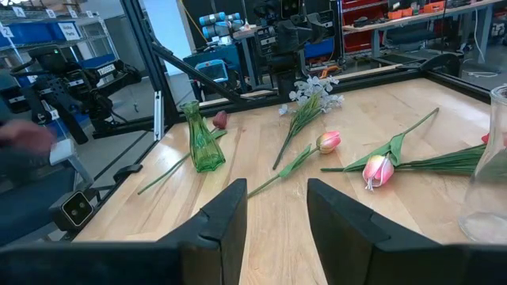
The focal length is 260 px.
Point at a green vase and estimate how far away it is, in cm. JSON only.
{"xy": [207, 154], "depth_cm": 48.6}
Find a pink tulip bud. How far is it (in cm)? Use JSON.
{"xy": [220, 117], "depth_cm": 66.3}
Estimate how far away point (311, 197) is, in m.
0.10
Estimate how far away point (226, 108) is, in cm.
76.1
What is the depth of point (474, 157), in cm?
32.5
